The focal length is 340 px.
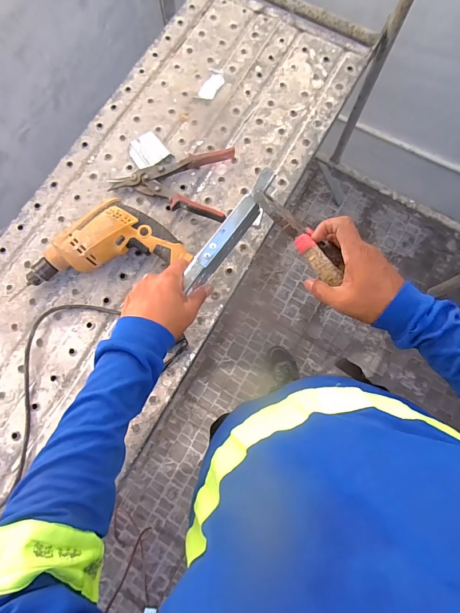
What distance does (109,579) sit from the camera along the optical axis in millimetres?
1302

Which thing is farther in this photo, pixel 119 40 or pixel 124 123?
pixel 119 40

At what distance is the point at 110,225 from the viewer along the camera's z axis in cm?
55.0

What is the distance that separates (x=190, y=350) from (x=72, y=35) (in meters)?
0.857

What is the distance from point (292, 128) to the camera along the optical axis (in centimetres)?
67.8

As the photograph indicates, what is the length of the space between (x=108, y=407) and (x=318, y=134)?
62.4cm

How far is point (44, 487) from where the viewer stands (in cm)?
29.2

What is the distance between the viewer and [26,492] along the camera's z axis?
0.967 feet

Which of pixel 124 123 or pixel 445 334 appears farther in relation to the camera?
pixel 124 123

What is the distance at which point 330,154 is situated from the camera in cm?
153.3

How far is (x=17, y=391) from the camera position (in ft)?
1.823

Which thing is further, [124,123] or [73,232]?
[124,123]

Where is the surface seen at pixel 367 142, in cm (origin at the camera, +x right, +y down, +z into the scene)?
(57.5, -68.8, 142.8)

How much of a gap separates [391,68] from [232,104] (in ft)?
2.766

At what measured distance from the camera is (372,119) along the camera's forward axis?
4.405ft

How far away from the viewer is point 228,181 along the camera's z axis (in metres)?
0.646

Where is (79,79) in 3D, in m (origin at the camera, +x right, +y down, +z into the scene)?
(-0.409, -0.617, 0.927)

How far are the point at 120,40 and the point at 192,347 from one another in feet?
3.214

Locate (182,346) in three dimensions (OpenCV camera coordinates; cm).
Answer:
(-7.8, 6.6, 56.7)

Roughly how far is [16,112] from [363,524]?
41.18 inches

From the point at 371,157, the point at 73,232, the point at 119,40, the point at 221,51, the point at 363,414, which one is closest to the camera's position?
the point at 363,414

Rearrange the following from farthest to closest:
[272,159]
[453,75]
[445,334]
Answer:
1. [453,75]
2. [272,159]
3. [445,334]

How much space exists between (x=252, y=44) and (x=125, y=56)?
52.5cm
